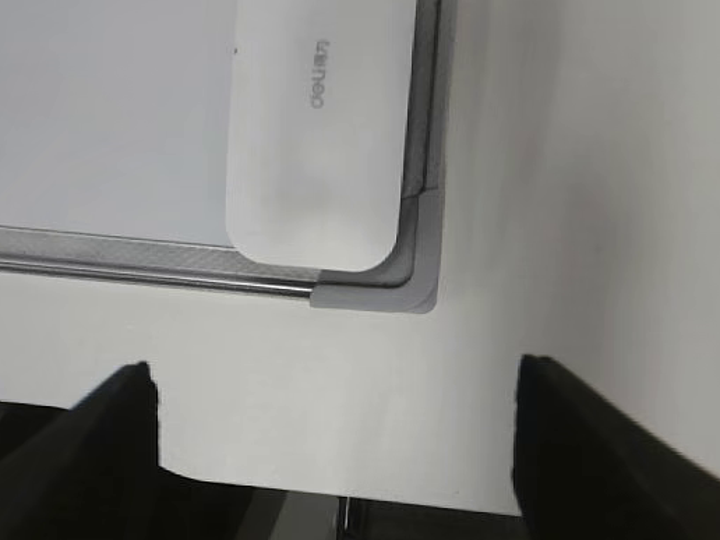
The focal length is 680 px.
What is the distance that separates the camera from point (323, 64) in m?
0.251

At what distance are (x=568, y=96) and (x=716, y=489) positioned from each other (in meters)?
0.221

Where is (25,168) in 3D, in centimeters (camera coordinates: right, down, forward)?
(-14.1, -4.3, 28.6)

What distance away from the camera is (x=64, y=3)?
28.1 cm

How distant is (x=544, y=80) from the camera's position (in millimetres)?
277

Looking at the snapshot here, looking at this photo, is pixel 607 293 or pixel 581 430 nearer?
pixel 581 430

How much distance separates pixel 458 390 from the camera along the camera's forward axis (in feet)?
0.940

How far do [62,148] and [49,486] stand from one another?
0.774 feet

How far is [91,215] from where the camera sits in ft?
0.935

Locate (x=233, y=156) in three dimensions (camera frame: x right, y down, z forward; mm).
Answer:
(-48, -43, 256)

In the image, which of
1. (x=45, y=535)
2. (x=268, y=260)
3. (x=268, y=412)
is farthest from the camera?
(x=268, y=412)

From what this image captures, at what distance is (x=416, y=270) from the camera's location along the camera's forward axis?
0.269m

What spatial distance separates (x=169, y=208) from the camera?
28.2 centimetres

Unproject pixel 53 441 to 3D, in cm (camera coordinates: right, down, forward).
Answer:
(-4.0, 2.2, 8.9)

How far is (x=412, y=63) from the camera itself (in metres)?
0.267

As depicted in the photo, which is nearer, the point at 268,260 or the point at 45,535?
the point at 45,535

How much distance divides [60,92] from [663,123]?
0.245 meters

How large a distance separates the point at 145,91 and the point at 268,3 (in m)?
0.065

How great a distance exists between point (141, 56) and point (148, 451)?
21.3 cm

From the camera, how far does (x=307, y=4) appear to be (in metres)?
0.253

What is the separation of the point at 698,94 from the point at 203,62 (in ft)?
0.648

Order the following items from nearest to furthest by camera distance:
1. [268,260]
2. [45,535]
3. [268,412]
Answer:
[45,535], [268,260], [268,412]

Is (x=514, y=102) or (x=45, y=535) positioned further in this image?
(x=514, y=102)
